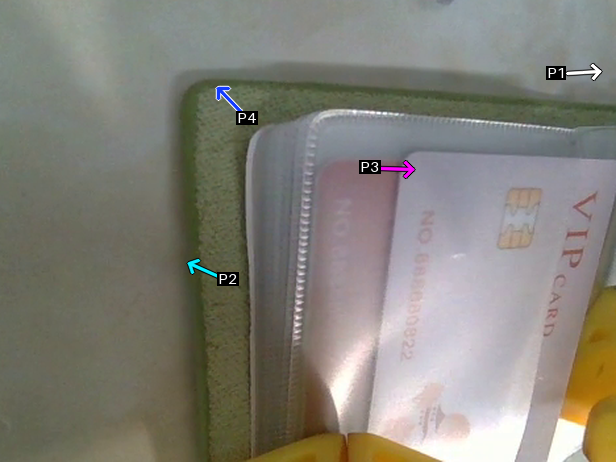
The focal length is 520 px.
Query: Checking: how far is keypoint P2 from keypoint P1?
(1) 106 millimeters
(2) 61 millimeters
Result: 1
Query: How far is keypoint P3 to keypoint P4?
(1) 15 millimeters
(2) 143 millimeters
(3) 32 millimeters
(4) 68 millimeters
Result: 3
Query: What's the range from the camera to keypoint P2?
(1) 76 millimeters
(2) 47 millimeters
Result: 1
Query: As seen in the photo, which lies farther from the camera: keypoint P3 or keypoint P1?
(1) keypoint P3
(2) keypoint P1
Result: 2
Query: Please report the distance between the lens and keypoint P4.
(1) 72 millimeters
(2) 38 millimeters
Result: 1
